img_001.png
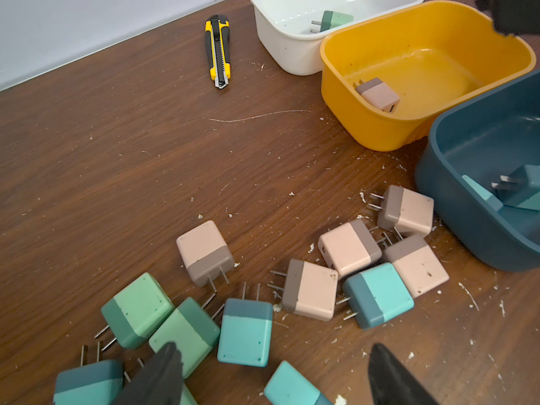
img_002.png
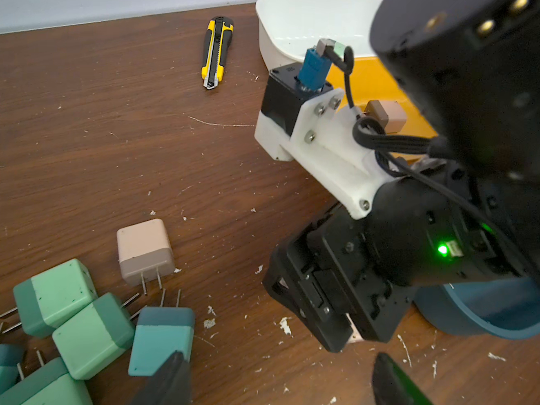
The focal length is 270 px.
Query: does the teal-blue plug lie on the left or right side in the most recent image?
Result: left
